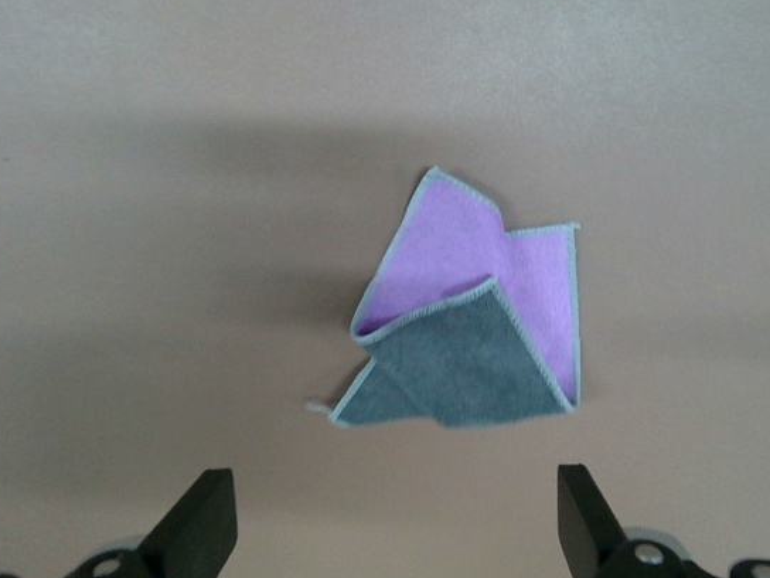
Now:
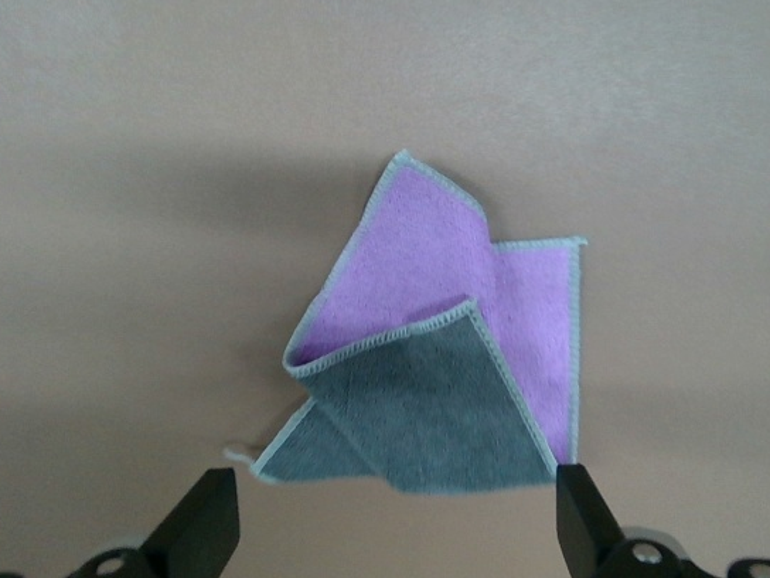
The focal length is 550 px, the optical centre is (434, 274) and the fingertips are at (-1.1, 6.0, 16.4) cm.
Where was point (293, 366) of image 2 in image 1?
[358, 336]
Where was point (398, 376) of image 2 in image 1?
[439, 339]
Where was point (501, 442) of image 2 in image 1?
[522, 384]
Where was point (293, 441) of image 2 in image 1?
[361, 393]
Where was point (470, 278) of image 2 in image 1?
[491, 260]
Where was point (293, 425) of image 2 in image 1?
[360, 381]
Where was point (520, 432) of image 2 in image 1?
[535, 376]
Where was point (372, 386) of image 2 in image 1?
[420, 347]
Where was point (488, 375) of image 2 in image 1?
[509, 334]
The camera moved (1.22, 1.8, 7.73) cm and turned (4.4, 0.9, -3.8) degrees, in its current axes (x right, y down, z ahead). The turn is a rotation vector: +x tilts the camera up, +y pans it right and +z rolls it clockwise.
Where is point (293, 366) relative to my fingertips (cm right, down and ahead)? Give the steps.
Same point in image 1: (358, 336)
Lens distortion: small
With the camera's turn undone = (358, 336) rotated by (-4.4, -0.9, 3.8) degrees = (343, 374)
Parallax in x = 343 − 293 = 50 px
Pixels from centre = 343 − 434 = -91 px
Depth = (focal length × move right − pixels from centre × move ahead) / parallax = (550 × 1.22 − (-91) × 7.73) / 50 = (671 − (-703.43)) / 50 = 1374.43 / 50 = 27.5 cm
Right of the camera = (x − centre x) × depth / focal length = (293 − 434) × 27.5 / 550 = -7.0 cm
Down from the camera = (y − centre y) × depth / focal length = (366 − 274) × 27.5 / 550 = 4.6 cm
Offset = (right, down, depth) − fingertips = (-7.0, 4.6, 27.5) − (-1.1, 6.0, 16.4) = (-5.9, -1.4, 11.1) cm
If I closed now, would that point be between the fingertips? no
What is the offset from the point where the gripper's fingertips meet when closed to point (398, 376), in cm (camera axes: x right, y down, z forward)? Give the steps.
Same point in image 1: (439, 339)
Lens distortion: small
With the camera's turn undone = (439, 339) rotated by (-4.4, -0.9, 3.8) degrees = (425, 382)
Parallax in x = 425 − 398 = 27 px
Pixels from centre = 425 − 434 = -9 px
Depth = (focal length × move right − pixels from centre × move ahead) / parallax = (550 × 1.22 − (-9) × 7.73) / 27 = (671 − (-69.57)) / 27 = 740.57 / 27 = 27.4 cm
Right of the camera = (x − centre x) × depth / focal length = (398 − 434) × 27.4 / 550 = -1.8 cm
Down from the camera = (y − centre y) × depth / focal length = (376 − 274) × 27.4 / 550 = 5.1 cm
Offset = (right, down, depth) − fingertips = (-1.8, 5.1, 27.4) − (-1.1, 6.0, 16.4) = (-0.7, -0.9, 11.0) cm
If I closed now, would that point be between the fingertips? no
